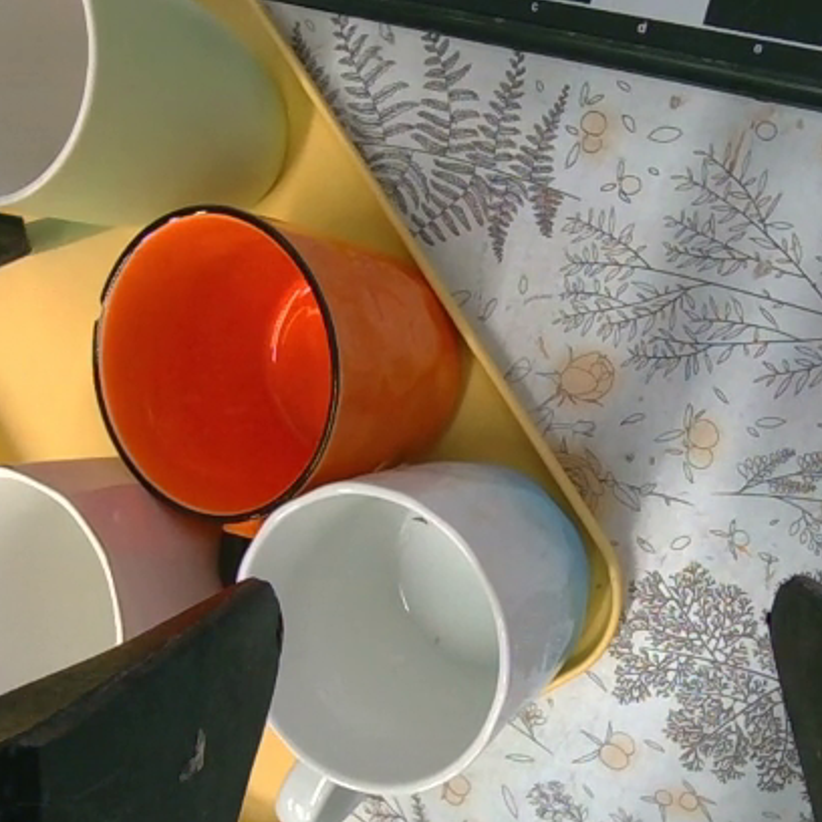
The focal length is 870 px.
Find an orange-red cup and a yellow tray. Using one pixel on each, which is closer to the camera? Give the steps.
Orange-red cup: at (275, 339), depth ≈ 32.5 cm
Yellow tray: at (9, 329), depth ≈ 38.4 cm
Compare the depths: 32.5 < 38.4
Closer: orange-red cup
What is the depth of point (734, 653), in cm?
29.6
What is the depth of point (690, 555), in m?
0.30
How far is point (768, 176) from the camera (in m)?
0.27
